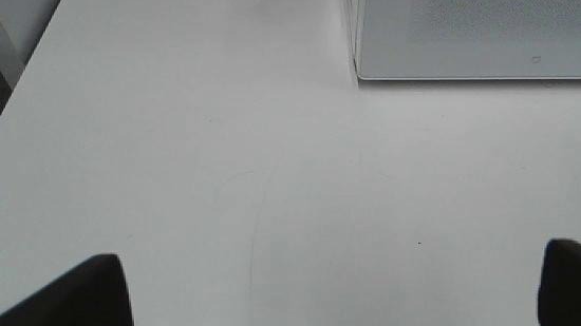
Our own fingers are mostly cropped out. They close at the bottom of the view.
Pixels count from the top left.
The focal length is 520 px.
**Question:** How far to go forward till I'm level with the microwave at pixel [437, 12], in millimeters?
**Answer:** roughly 395 millimeters

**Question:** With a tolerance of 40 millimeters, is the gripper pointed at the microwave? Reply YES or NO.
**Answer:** NO

